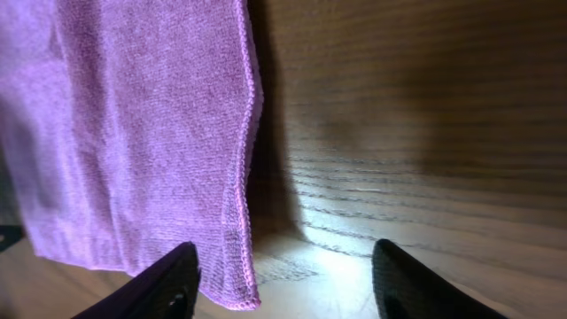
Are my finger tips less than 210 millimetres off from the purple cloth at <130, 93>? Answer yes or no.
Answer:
Yes.
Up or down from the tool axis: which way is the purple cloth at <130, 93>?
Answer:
Up.
